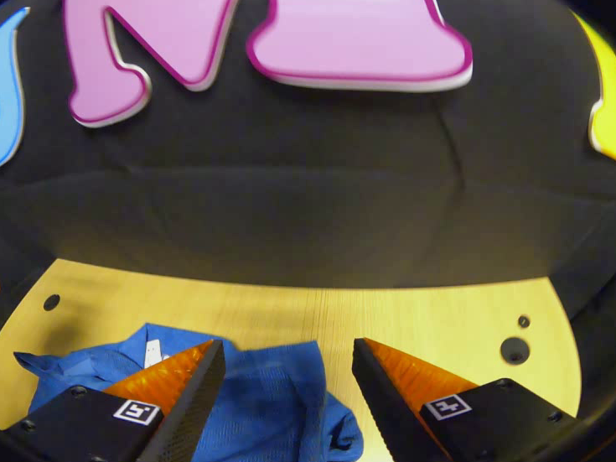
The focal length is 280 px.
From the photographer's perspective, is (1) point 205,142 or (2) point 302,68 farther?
(1) point 205,142

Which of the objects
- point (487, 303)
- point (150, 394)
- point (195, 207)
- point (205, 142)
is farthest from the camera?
point (487, 303)

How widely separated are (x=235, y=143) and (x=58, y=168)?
0.286 meters

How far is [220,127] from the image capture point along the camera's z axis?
0.219 m

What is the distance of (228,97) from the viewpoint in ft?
0.644

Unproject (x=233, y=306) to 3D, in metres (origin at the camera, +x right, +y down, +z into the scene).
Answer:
(-0.112, 0.131, 0.384)

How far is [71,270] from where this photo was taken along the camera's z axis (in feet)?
1.486

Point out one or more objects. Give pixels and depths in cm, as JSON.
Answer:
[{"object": "blue garment", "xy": [271, 419], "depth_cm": 22.5}, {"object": "table", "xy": [279, 307], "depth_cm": 38.0}]

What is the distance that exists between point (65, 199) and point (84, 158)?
0.127 metres

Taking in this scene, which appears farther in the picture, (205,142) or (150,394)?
(205,142)

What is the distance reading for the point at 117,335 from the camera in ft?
1.067

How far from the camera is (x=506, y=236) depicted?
0.959ft

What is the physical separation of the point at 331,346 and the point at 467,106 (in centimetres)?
34.4

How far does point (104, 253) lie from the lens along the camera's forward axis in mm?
403

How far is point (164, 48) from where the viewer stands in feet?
0.494

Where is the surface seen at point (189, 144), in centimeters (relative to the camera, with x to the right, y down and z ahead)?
(-11.4, -9.7, 23.2)

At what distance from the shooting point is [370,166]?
0.242m

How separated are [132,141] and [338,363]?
381 mm
